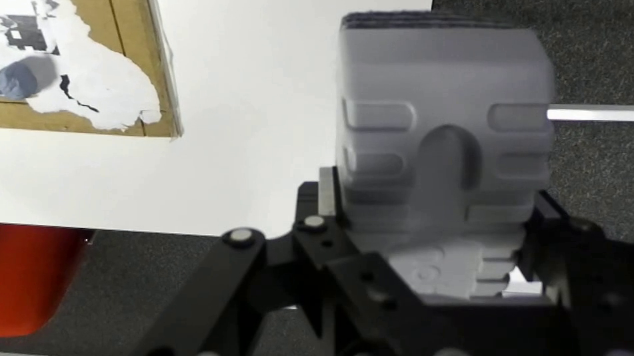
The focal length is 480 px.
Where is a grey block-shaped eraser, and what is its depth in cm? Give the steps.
Position in the image: (17, 85)
Edges: (6, 67), (23, 99)
Size in pixels = sqrt((23 - 6)^2 + (99 - 67)^2) = 36 px
Real size: about 2.5 cm
Distance from the camera = focal length * real size / size in pixels = 480 * 2.5 / 36 = 33.3 cm
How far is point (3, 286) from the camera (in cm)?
59.2
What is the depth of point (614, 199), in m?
1.332
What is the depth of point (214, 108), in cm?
37.2
